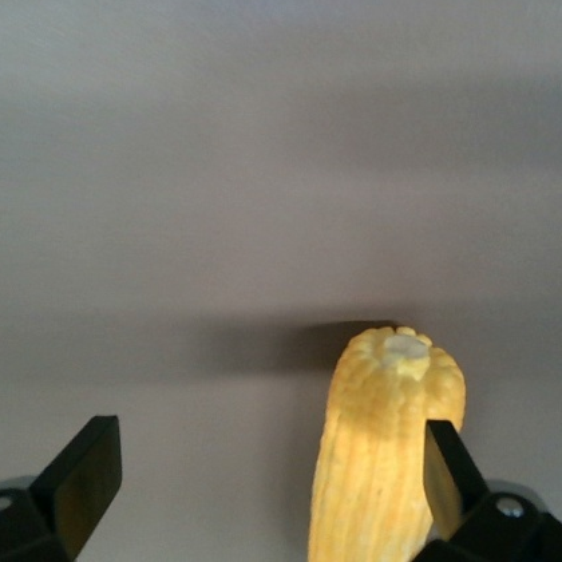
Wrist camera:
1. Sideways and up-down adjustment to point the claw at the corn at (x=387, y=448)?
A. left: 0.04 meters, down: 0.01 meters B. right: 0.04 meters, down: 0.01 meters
B. right: 0.04 meters, down: 0.01 meters
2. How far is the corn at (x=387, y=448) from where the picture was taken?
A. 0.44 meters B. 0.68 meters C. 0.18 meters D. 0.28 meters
C. 0.18 meters
